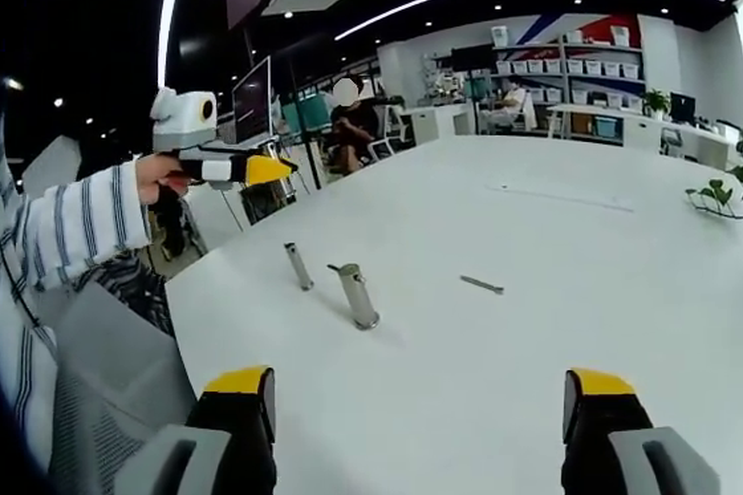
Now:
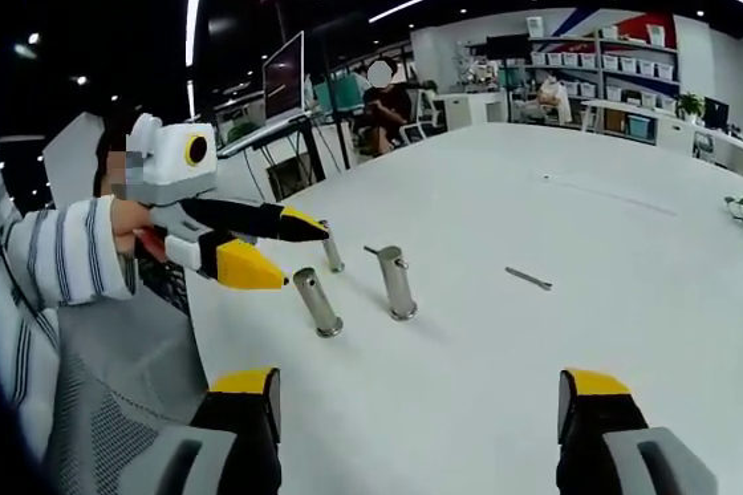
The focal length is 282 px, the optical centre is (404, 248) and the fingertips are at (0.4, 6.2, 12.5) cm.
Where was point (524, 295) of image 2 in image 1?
[481, 301]
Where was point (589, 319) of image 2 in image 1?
[545, 319]
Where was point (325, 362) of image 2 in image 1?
[298, 371]
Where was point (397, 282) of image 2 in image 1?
[357, 295]
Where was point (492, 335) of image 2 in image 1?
[450, 339]
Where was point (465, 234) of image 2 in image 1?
[424, 247]
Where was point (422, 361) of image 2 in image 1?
[384, 366]
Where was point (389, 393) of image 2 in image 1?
[356, 395]
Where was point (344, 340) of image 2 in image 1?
[314, 350]
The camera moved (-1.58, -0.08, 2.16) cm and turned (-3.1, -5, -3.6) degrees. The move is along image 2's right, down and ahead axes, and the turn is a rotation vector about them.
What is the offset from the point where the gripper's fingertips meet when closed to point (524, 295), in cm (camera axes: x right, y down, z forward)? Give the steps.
Same point in image 1: (481, 301)
Lens distortion: too large to triangulate
Depth by eye ≈ 23.8 cm
Right of the camera ≈ 11.0 cm
Down from the camera ≈ 4.2 cm
From the fingertips = (right, down, depth) − fingertips = (11.0, 4.2, 23.8) − (0.4, 6.2, 12.5) = (10.6, -2.0, 11.3) cm
Between the fingers? no
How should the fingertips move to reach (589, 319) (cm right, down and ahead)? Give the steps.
Same point in image 1: (545, 319)
Lens distortion: too large to triangulate
Depth by eye ≈ 19.5 cm
Right of the camera ≈ 15.6 cm
Down from the camera ≈ 5.9 cm
From the fingertips = (right, down, depth) − fingertips = (15.6, 5.9, 19.5) − (0.4, 6.2, 12.5) = (15.2, -0.3, 7.0) cm
Between the fingers? no
